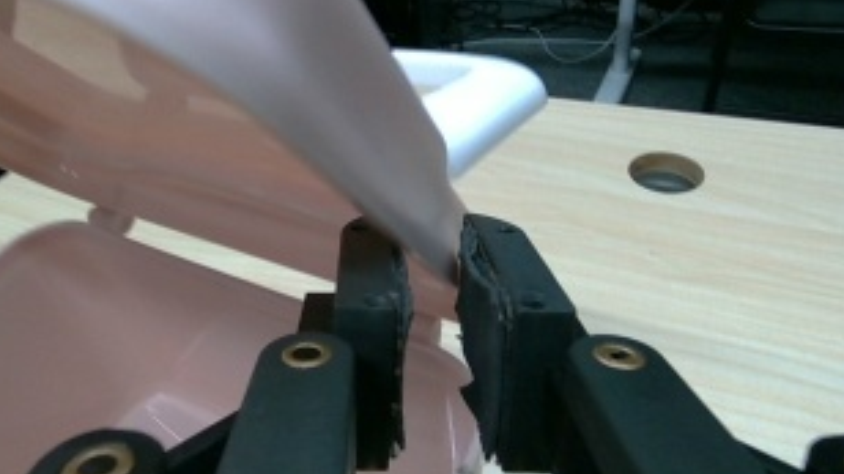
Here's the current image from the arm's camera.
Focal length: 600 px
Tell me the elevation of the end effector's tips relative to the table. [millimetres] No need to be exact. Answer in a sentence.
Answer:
The tips are 195 mm up.
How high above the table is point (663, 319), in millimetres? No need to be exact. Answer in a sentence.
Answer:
It's 0 mm up.
